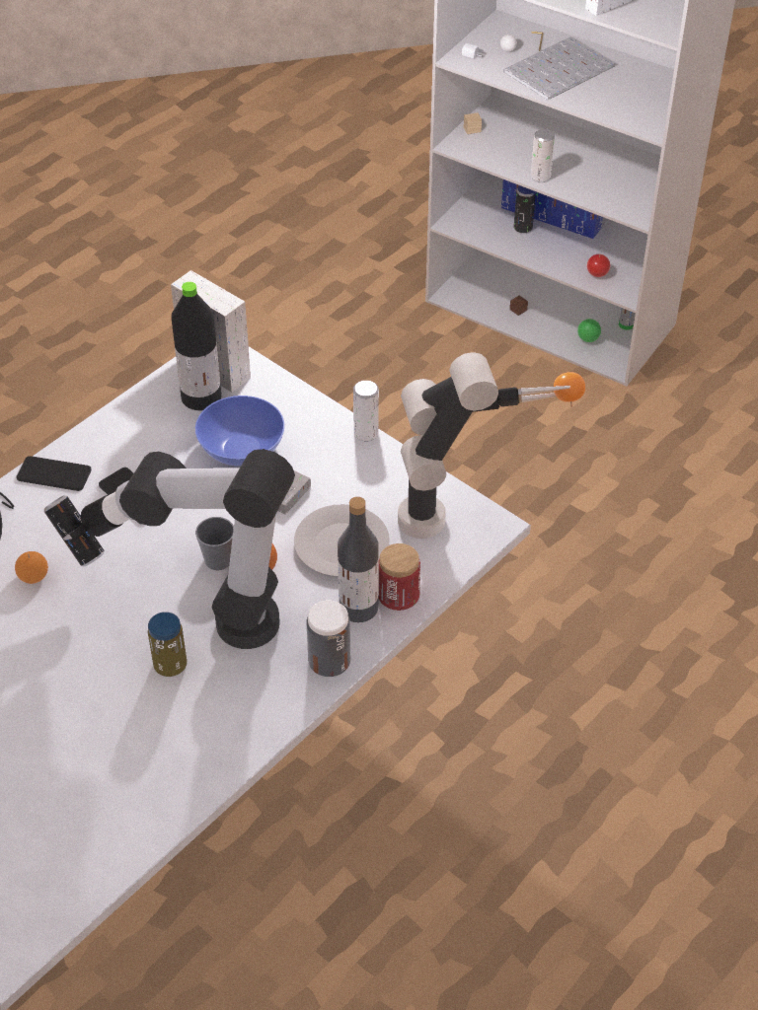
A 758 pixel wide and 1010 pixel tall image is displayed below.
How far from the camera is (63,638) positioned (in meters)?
3.058

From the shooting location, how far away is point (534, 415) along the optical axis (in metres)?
4.406

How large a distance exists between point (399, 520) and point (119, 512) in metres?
0.591

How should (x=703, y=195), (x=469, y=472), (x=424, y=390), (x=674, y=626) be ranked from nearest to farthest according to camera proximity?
(x=424, y=390)
(x=674, y=626)
(x=469, y=472)
(x=703, y=195)

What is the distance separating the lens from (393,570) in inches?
119.02

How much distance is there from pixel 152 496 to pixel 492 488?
5.065ft

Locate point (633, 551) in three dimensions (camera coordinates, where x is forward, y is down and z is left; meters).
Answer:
(4.077, 0.119, -0.644)

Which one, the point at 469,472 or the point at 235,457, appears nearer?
the point at 235,457

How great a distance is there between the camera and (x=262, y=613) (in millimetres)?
2990

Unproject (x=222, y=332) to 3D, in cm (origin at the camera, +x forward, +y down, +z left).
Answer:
(339.1, -36.3, 33.0)

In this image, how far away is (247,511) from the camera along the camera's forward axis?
274.6 centimetres

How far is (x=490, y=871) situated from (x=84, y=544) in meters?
1.153

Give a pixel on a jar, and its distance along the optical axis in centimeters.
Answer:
(329,638), 290.7 centimeters

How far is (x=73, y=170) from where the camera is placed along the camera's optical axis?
5151 mm

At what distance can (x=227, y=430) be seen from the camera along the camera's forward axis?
341.8cm

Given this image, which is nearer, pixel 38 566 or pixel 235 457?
pixel 38 566

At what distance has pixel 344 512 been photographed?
10.693 feet

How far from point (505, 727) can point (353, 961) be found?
67.5cm

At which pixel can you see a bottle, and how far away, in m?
[195,349], 3.341 m
